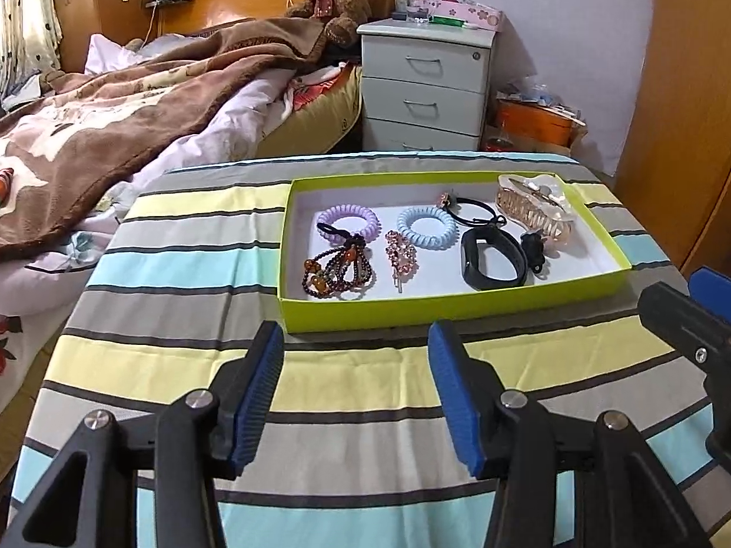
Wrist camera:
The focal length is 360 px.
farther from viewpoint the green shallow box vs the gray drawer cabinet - the gray drawer cabinet
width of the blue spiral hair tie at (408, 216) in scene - 2.1 inches
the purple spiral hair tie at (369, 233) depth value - 12.0 inches
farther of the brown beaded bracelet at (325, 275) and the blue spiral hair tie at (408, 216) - the blue spiral hair tie
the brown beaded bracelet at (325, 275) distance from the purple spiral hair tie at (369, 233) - 2.4 inches
